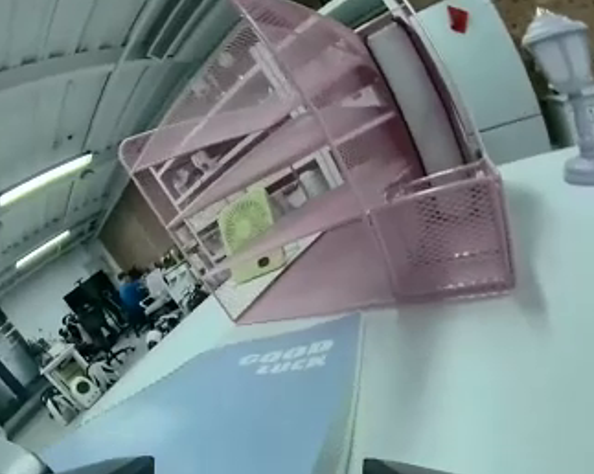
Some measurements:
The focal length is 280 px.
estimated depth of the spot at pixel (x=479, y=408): 108 millimeters
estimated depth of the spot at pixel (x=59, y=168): 2533 millimeters
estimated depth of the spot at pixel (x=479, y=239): 177 millimeters
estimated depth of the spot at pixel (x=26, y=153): 2327 millimeters
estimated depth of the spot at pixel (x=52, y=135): 2492 millimeters
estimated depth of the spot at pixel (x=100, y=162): 3625 millimeters
